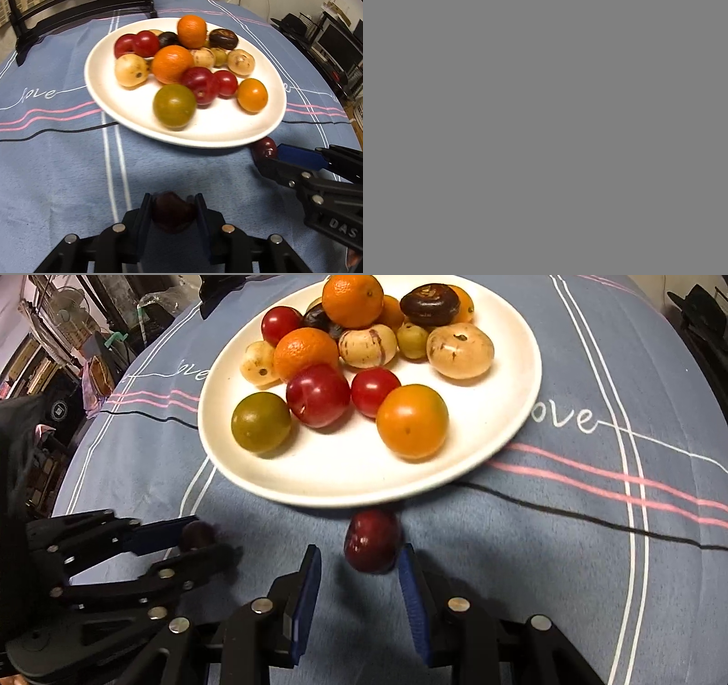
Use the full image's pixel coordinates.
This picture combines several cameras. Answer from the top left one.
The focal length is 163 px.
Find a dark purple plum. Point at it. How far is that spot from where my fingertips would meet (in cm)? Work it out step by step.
Where the fingertips would meet: pixel (172, 198), depth ≈ 13.1 cm
Dark purple plum: pixel (173, 213), depth ≈ 10.4 cm
Ahead = object depth - fingertip depth = 10.4 - 13.1 = -2.7 cm
Right of the fingertips ≈ 0.1 cm
Down from the fingertips ≈ 0.4 cm
Distance = sqrt(ahead^2 + right^2 + down^2) = sqrt((-2.7)^2 + 0.1^2 + 0.4^2) = 2.7 cm
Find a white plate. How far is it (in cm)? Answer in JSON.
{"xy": [226, 130], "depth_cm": 15.6}
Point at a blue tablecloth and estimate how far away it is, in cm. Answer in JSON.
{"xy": [40, 173], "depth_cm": 12.5}
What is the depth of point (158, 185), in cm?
13.7
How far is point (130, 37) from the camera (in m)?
0.151
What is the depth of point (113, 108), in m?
0.131
